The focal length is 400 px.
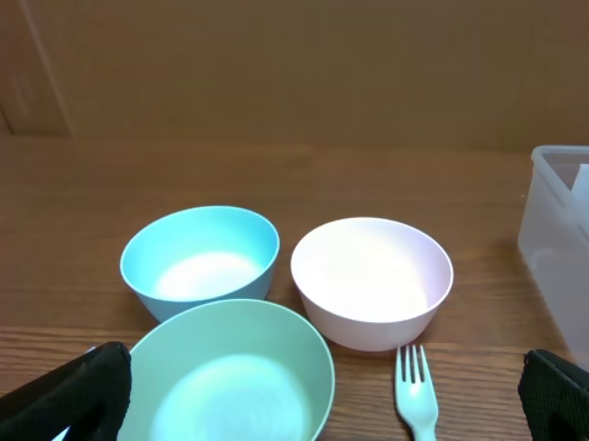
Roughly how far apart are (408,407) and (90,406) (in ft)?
0.667

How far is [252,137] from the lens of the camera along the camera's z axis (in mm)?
607

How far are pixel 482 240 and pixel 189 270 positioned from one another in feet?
0.929

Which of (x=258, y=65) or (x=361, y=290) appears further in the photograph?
(x=258, y=65)

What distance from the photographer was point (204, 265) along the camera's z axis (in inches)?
14.44

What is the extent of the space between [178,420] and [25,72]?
582 millimetres

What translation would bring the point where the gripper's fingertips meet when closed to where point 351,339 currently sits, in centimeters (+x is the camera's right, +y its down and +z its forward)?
(3.1, 4.6, 17.0)

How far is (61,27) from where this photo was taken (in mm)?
559

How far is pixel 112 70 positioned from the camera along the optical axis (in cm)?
58.1

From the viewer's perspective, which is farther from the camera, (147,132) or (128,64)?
(147,132)

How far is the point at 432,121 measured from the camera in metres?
0.556

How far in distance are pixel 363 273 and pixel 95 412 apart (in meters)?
0.275

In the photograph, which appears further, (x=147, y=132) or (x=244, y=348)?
(x=147, y=132)

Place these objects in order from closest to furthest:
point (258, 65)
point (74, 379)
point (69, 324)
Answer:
1. point (74, 379)
2. point (69, 324)
3. point (258, 65)

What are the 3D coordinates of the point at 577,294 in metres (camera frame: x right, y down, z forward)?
(0.195, 0.051, 0.257)

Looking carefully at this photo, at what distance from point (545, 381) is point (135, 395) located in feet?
0.719

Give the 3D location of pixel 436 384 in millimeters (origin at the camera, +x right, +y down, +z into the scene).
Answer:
(94, 109, 256)

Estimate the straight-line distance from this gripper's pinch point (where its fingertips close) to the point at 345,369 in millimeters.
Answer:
190

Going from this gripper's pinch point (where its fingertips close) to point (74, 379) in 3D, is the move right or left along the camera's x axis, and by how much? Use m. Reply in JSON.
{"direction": "left", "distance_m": 0.049}

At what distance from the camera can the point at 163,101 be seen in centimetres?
59.5

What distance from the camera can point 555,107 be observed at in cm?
52.1

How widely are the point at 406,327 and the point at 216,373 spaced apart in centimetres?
12.9

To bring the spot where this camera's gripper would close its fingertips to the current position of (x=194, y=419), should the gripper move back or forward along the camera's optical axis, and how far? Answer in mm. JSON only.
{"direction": "forward", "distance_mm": 149}

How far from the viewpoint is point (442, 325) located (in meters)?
0.298

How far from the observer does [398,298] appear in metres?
0.316

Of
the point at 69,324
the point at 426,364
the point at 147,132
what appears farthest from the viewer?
the point at 147,132

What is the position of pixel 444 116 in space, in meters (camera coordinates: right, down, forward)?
(0.214, -0.147, 0.549)
